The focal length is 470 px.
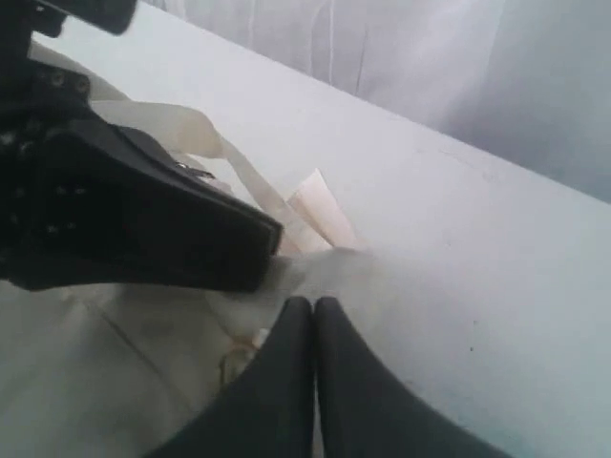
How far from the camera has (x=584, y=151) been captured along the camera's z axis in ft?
1.659

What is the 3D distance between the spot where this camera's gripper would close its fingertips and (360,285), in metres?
0.241

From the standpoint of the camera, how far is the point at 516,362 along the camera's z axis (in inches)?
12.67

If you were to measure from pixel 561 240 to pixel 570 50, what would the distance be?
0.202 metres

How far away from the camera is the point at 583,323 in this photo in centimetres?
34.1

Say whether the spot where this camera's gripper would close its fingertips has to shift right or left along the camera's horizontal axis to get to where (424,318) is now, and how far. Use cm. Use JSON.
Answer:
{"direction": "right", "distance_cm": 8.5}

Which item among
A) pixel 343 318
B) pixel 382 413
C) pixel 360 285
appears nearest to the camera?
pixel 382 413

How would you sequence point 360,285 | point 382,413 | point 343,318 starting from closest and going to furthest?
point 382,413
point 343,318
point 360,285

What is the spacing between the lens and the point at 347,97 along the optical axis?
532 mm

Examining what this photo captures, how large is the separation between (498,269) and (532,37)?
0.261 m

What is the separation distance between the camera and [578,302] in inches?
13.90

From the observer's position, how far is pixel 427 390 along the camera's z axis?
1.015ft

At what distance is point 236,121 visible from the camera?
1.659ft

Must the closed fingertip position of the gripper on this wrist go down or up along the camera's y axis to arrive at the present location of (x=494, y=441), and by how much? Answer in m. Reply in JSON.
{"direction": "down", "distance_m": 0.107}

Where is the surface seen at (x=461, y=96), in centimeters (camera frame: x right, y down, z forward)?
(18.8, -13.5, 57.1)

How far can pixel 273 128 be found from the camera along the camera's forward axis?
0.496 metres

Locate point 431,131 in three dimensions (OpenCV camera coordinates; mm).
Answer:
(131, -81, 490)

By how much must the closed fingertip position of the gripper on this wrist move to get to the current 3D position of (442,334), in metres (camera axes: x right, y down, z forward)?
(0.096, 0.055, 0.216)

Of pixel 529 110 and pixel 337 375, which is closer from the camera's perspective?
pixel 337 375

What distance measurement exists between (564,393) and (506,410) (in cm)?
4.2

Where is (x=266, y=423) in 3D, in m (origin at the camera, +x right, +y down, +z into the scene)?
(-0.005, 0.030, 0.067)

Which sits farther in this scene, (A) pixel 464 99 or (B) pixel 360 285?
(A) pixel 464 99

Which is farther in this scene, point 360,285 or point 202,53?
point 202,53

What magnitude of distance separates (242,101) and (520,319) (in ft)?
1.167

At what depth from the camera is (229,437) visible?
0.207 feet

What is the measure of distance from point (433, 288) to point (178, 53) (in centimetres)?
44.1

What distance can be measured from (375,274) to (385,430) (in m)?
0.311
